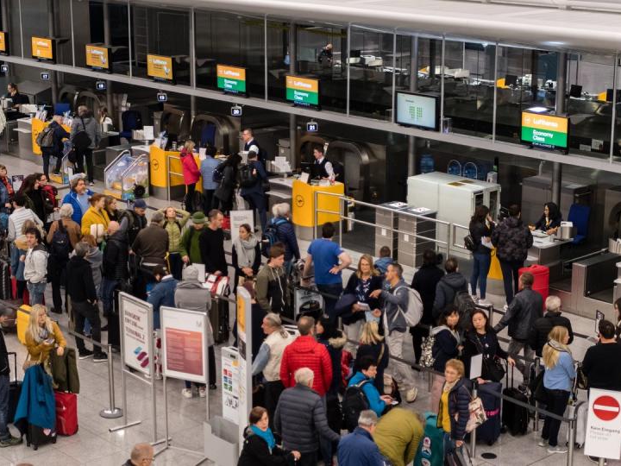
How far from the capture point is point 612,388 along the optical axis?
1107 centimetres

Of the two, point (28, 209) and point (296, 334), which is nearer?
point (296, 334)

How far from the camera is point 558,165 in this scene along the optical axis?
688 inches

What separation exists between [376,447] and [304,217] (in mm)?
10635

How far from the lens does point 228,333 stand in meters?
14.5

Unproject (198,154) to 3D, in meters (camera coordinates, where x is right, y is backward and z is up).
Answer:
(-2.13, -21.17, 1.49)

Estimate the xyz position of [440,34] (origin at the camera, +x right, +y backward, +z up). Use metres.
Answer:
(2.04, -17.50, 3.13)

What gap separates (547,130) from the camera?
16.5 m

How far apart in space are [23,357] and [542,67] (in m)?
10.9

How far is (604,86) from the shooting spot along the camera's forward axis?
23632 millimetres

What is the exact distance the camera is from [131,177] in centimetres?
2219

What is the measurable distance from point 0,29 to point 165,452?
82.1 ft

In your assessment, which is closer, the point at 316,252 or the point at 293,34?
the point at 316,252

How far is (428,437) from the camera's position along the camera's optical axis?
1045cm

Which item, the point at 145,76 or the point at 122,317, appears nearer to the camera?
the point at 122,317

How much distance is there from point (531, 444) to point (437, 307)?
2.06m

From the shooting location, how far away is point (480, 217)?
51.7 ft

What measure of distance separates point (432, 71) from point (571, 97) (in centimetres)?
372

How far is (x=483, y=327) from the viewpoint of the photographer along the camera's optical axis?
11.5 m

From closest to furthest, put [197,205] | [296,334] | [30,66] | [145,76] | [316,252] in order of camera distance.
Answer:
[296,334] → [316,252] → [197,205] → [145,76] → [30,66]

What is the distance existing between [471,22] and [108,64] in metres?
10.8

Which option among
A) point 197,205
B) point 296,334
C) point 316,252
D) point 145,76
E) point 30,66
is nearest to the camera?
point 296,334

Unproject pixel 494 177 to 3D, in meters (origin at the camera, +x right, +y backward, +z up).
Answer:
(3.25, -19.62, 0.98)
